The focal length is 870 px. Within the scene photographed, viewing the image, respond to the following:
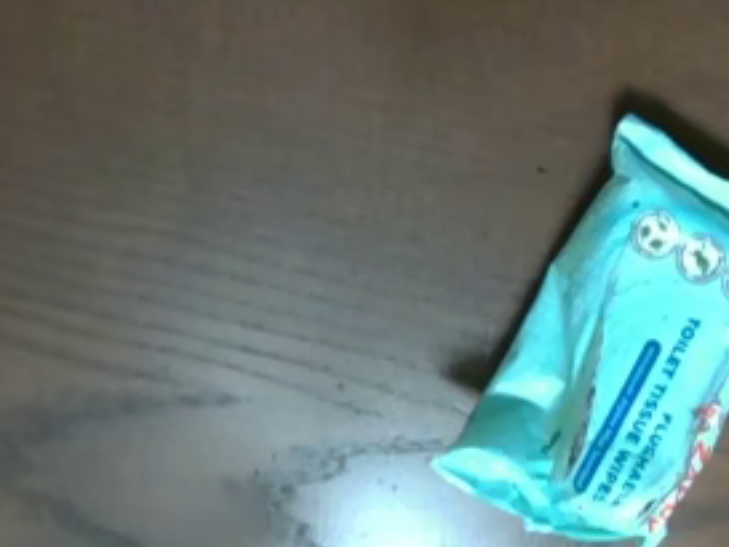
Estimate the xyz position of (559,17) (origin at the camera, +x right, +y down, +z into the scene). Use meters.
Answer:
(0.058, -0.076, 0.257)

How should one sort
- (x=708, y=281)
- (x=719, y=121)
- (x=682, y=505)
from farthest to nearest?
(x=682, y=505) > (x=719, y=121) > (x=708, y=281)

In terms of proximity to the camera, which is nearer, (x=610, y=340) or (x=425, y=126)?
(x=610, y=340)

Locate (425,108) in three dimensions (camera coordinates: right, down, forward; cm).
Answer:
(1.9, -5.0, 26.6)

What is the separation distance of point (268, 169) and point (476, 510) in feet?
0.432

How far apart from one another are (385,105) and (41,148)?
10.3cm

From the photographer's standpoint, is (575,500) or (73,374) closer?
(575,500)

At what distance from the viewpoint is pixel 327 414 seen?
0.942 feet

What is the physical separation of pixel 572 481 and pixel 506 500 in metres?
0.022

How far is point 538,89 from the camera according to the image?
0.262m

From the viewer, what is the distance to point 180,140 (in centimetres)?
27.3

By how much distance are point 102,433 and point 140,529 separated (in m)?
0.036

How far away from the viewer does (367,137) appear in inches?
10.57

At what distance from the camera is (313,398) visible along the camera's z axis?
286mm

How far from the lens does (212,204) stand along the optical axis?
0.276 metres

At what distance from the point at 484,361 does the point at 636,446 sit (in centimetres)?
6.0

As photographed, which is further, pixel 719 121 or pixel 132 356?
pixel 132 356

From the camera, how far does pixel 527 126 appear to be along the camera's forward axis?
0.264m

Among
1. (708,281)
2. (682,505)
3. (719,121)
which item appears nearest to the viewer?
(708,281)

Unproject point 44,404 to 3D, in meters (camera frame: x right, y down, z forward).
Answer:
(-0.102, 0.043, 0.293)

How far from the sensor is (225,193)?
27.5cm

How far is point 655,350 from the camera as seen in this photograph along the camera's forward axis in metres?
0.236

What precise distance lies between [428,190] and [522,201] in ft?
0.096
